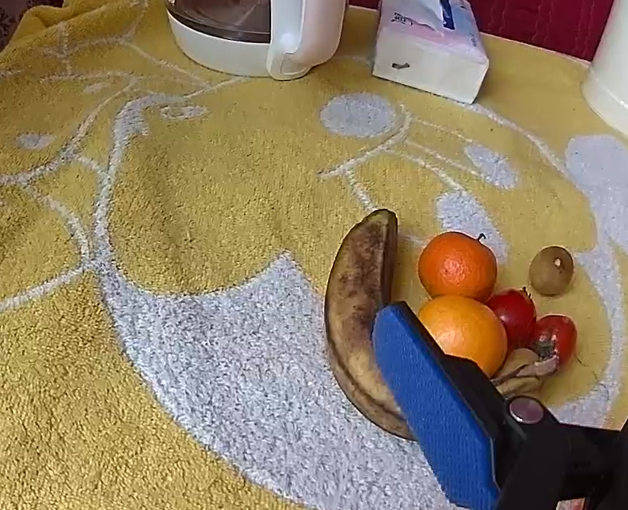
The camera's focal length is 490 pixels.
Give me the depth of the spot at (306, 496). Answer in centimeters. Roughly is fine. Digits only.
17
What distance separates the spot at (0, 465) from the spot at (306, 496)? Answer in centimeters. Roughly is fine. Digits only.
11
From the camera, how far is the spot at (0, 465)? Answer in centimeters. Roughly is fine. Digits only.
14
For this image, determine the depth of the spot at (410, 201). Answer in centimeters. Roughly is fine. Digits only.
28
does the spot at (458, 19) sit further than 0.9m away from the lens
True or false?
false
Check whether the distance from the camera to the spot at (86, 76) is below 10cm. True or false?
false
